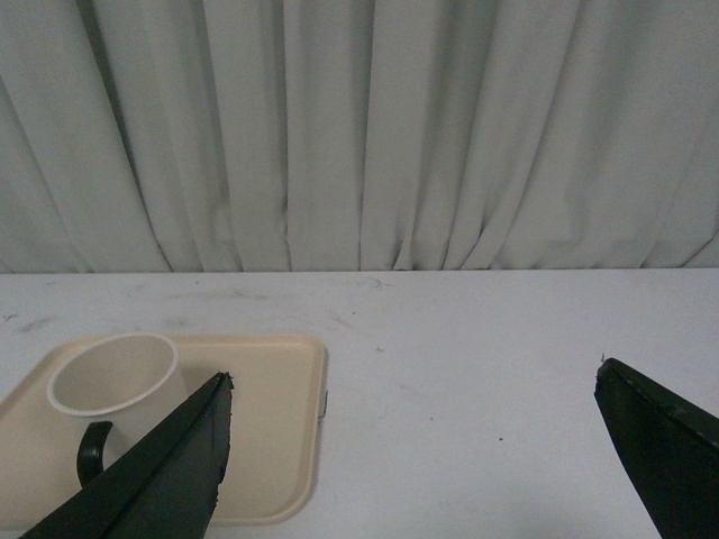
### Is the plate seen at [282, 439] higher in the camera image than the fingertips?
no

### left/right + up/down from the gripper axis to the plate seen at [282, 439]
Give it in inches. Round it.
left: 3 inches and down: 10 inches

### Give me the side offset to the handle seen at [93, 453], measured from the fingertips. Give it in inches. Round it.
left: 7 inches

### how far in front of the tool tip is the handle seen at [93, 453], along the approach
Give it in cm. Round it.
~12 centimetres

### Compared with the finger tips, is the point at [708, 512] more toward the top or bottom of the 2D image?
bottom

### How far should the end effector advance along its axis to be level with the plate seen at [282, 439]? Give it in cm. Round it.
~20 centimetres

